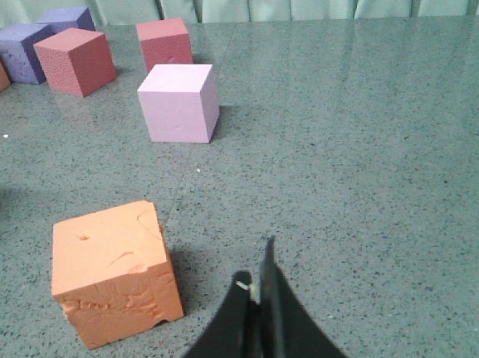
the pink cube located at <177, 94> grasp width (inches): 3.3
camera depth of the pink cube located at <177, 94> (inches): 15.4
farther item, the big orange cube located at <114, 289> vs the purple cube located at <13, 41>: purple cube
